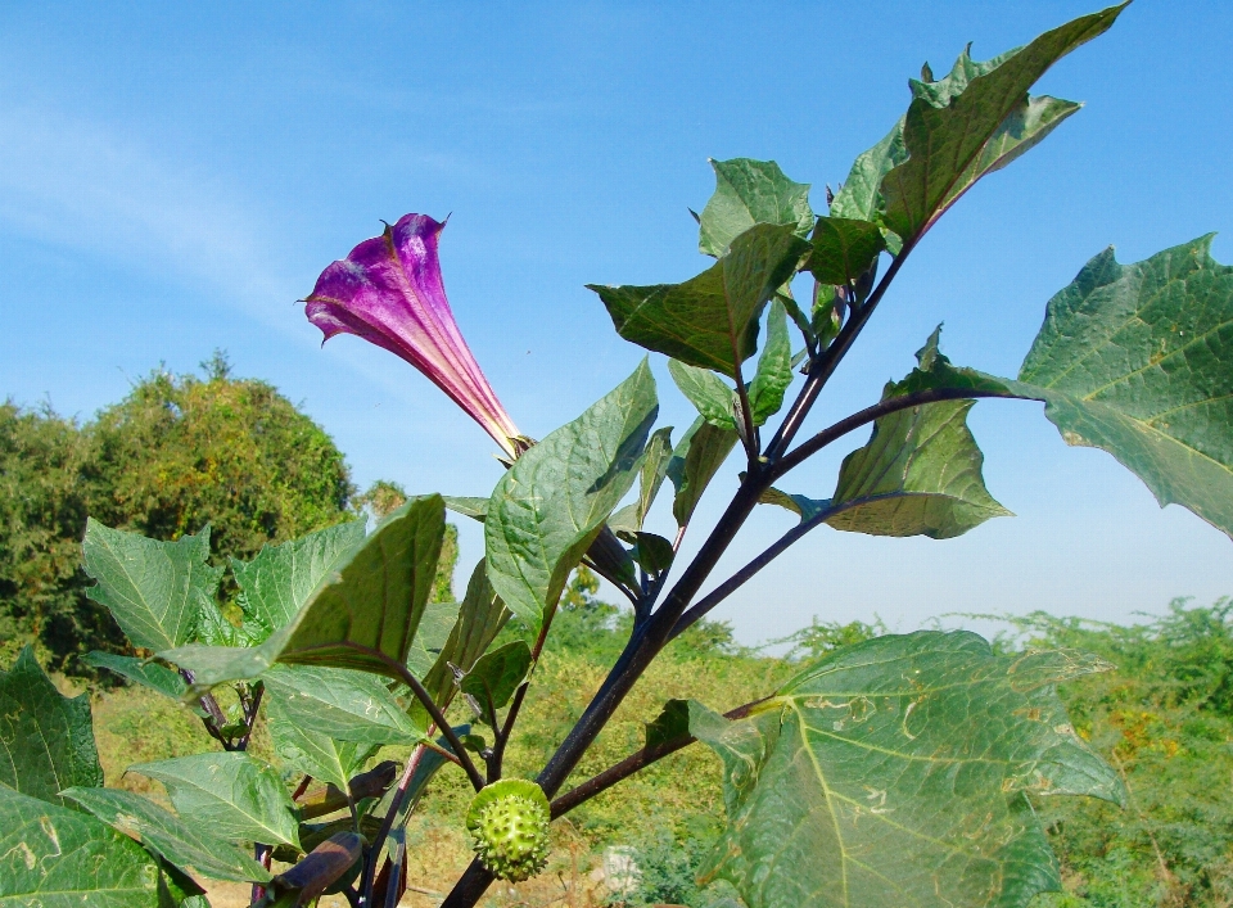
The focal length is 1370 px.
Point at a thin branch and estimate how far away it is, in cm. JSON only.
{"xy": [879, 414], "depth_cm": 51.7}
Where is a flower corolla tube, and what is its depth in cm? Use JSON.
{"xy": [407, 315], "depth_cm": 63.7}
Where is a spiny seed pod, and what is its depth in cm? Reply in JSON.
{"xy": [510, 829], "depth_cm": 48.3}
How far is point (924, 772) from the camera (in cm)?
45.5
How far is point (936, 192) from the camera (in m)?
0.513
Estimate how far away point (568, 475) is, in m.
0.532
